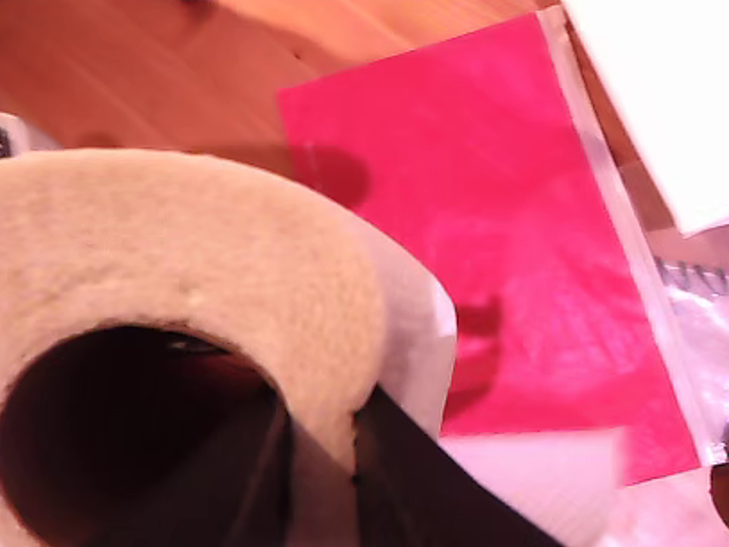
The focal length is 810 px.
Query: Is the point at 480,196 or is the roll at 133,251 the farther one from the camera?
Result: the point at 480,196
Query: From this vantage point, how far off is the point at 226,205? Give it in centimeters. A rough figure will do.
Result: 11 centimeters
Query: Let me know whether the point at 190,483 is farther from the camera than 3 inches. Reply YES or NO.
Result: YES
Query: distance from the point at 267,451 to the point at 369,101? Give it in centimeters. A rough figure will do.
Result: 39 centimeters
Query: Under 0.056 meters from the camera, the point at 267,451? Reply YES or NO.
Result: NO
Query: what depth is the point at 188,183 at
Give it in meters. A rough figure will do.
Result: 0.11 meters
